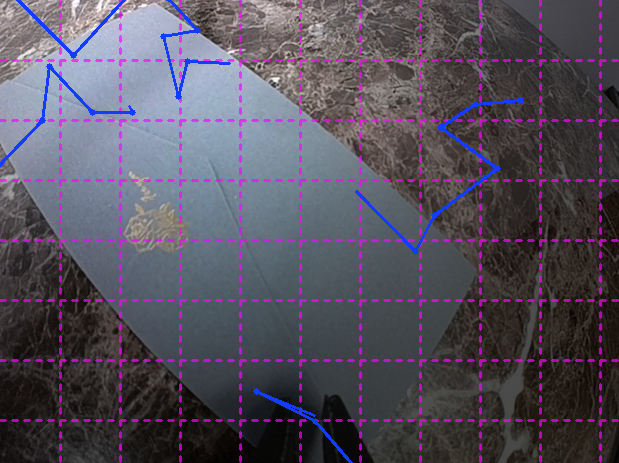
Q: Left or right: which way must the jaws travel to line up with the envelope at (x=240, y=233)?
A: left
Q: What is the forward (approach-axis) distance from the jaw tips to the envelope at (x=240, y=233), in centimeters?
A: 5
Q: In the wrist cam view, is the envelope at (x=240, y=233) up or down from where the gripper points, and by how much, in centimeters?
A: up 3
